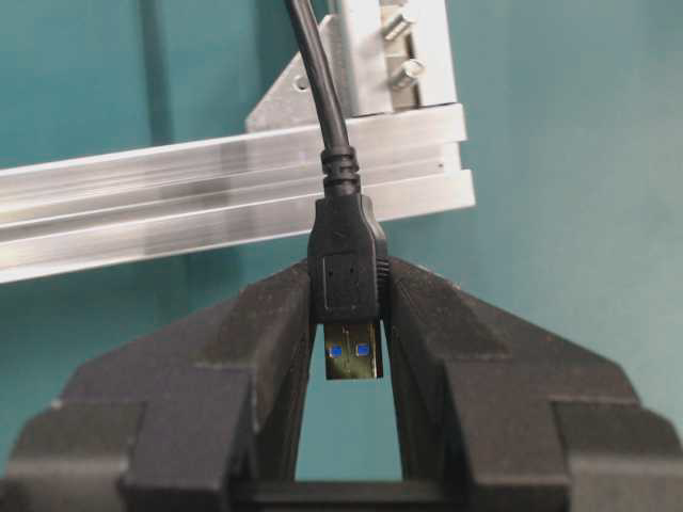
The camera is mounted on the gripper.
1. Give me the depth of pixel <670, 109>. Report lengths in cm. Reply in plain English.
21.8 centimetres, roughly.
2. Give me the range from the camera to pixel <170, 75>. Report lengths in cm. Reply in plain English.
The camera is 19.7 centimetres from pixel <170, 75>.
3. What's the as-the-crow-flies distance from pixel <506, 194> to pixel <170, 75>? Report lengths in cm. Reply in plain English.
About 10.8 centimetres.
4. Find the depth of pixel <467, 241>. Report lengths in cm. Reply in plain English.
Roughly 21.2 centimetres from the viewpoint.
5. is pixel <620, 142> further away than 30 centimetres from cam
no
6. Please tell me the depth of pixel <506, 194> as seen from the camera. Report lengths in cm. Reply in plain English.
21.3 centimetres, roughly.
